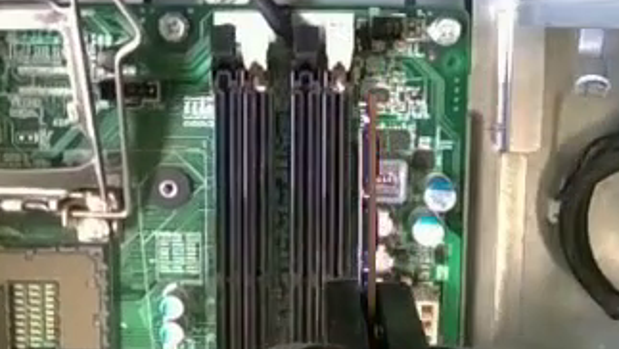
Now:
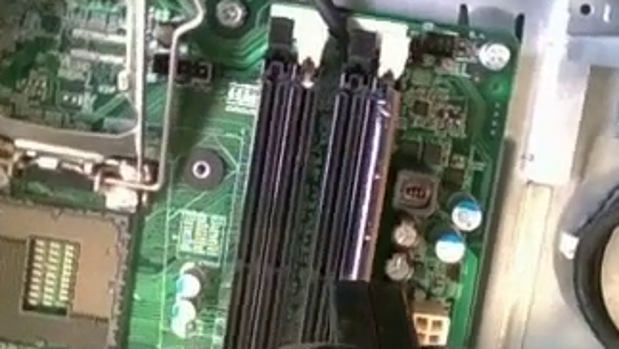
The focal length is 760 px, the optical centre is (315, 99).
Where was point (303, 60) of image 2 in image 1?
[250, 65]
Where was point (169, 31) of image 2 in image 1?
[111, 56]
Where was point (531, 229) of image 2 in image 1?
[511, 199]
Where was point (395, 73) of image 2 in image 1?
[345, 64]
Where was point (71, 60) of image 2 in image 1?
[21, 98]
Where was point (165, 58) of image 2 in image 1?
[112, 83]
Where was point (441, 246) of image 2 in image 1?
[419, 230]
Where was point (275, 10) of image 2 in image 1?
[217, 18]
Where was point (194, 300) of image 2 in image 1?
[181, 320]
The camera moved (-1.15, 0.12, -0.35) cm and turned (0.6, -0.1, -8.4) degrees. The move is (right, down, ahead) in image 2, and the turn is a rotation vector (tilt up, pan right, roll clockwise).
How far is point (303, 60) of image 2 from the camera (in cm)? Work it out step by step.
Same point in image 1: (250, 65)
Lens distortion: small
Corrected for the turn = (250, 65) rotated by (-0.6, 0.1, 8.4) degrees = (256, 64)
Shift in x = 256 - 303 = -47 px
Pixels from centre = 256 - 315 = -59 px
Depth = (focal length * move right - pixels from centre * move ahead) / shift = (760 * (-1.15) - (-59) * (-0.35)) / (-47) = (-874 - 20.65) / (-47) = -894.65 / (-47) = 19.0 cm
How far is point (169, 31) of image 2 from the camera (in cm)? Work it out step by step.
Same point in image 1: (111, 56)
Lens distortion: small
Corrected for the turn = (111, 56) rotated by (-0.6, 0.1, 8.4) degrees = (120, 35)
Shift in x = 120 - 169 = -49 px
Pixels from centre = 120 - 315 = -195 px
Depth = (focal length * move right - pixels from centre * move ahead) / shift = (760 * (-1.15) - (-195) * (-0.35)) / (-49) = (-874 - 68.25) / (-49) = -942.25 / (-49) = 19.2 cm
